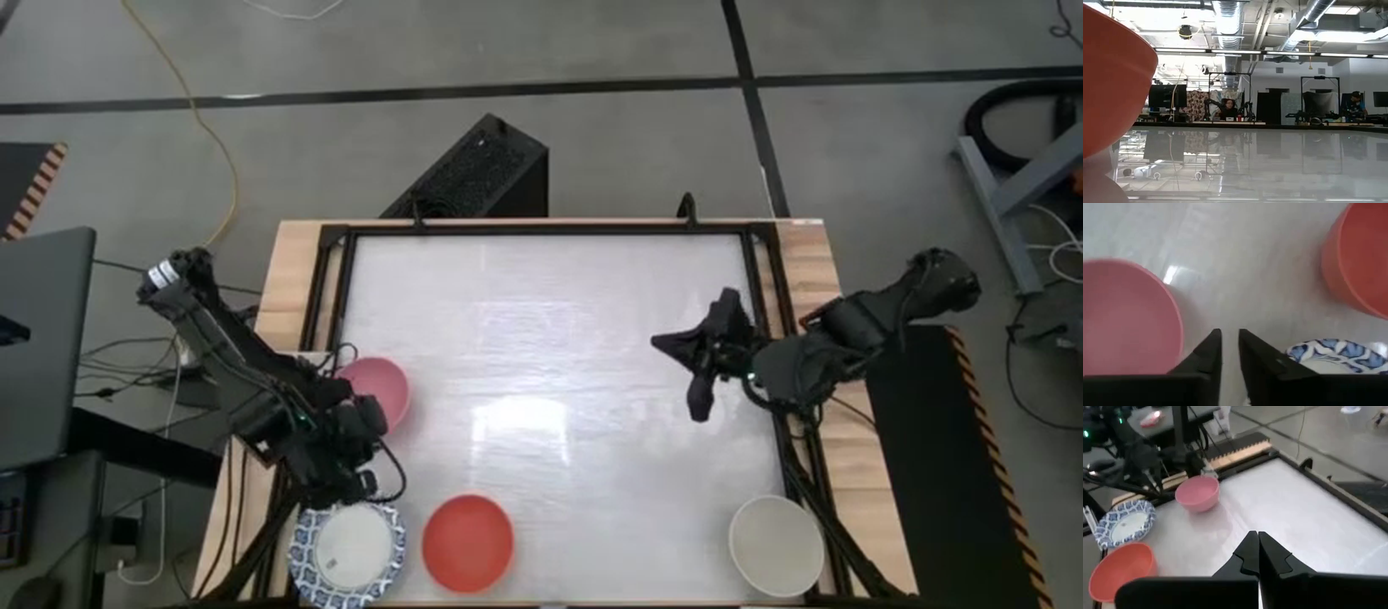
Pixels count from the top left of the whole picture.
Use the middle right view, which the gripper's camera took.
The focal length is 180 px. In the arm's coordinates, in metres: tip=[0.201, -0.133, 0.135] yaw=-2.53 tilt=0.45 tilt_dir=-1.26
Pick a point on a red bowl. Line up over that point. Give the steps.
Red bowl: at (1361, 261)
Where the gripper would land: (1206, 328)
Gap right in the picture ≈ 0.203 m
Gap up in the picture ≈ 0.087 m
Picture right, in the arm's axes = (cos(yaw), sin(yaw)) = (cos(-2.53), sin(-2.53)) = (-0.819, -0.574)
Picture up, in the arm's axes = (-sin(yaw), cos(yaw)) = (0.574, -0.819)
Move = gap right * picture right + gap up * picture up = 0.203 * (-0.819, -0.574) + 0.087 * (0.574, -0.819) = (-0.116, -0.188) m
Target = tip + move = (0.201, -0.133) + (-0.116, -0.188) = (0.085, -0.321) m
Distance to move = sqrt((-0.116)^2 + (-0.188)^2) = 0.221 m
Lined up before moving (within 0.02 m)? 0.221 >= 0.02, so no
